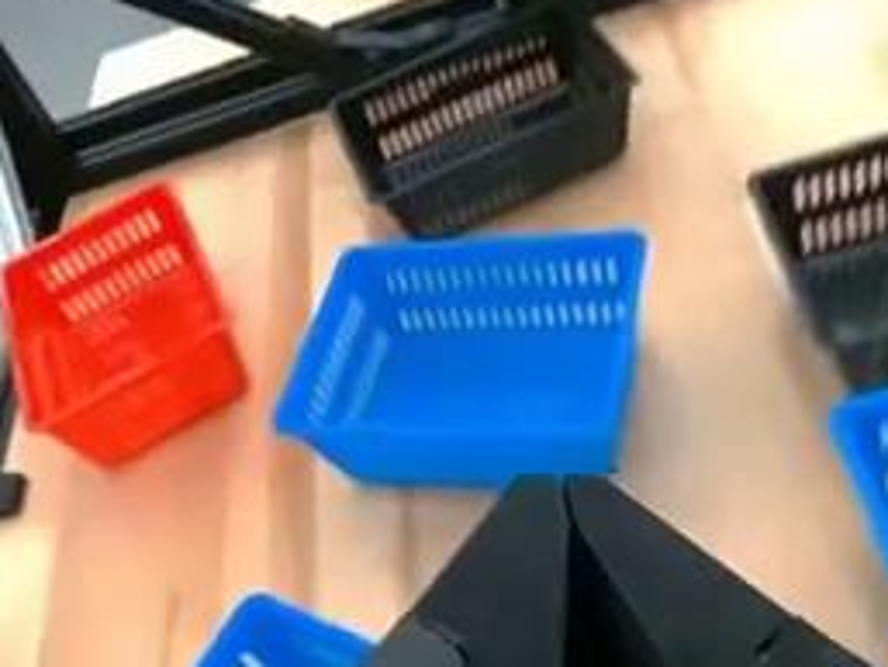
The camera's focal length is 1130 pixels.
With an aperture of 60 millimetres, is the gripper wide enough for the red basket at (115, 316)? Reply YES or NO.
NO

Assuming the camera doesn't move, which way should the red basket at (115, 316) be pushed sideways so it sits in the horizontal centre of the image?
right

